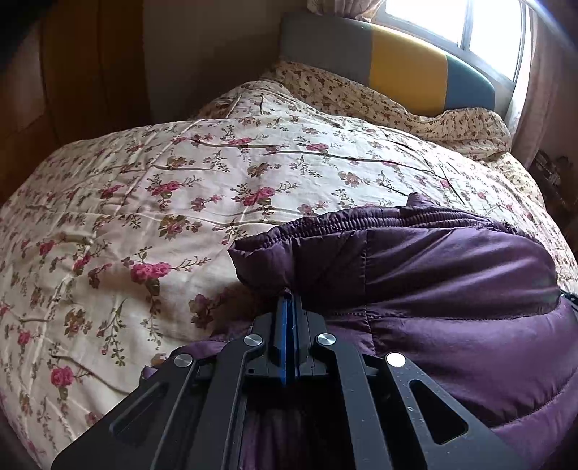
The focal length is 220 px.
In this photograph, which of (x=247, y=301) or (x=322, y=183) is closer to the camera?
(x=247, y=301)

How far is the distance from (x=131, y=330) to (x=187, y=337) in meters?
0.04

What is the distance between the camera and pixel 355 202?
0.700 feet

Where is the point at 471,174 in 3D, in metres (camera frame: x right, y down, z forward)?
(0.358, -0.134, 0.319)

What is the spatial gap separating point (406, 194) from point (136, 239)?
28.5 centimetres

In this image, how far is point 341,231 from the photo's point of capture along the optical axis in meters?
0.12

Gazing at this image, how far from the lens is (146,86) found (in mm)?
978

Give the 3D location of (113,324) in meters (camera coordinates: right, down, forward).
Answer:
(-0.117, 0.054, 0.105)

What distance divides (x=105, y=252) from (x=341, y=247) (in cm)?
18.4

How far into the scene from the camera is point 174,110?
1.12 m

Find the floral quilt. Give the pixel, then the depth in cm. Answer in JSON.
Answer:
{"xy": [163, 188], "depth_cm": 19.5}

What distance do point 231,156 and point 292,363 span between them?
236 mm

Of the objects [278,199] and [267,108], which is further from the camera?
[267,108]

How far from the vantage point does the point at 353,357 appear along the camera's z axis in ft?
0.21

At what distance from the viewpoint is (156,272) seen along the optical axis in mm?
130

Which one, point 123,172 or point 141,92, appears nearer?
point 123,172

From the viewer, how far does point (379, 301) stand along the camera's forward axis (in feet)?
0.37

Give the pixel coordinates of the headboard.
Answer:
(408, 65)

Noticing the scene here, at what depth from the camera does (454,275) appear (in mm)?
106
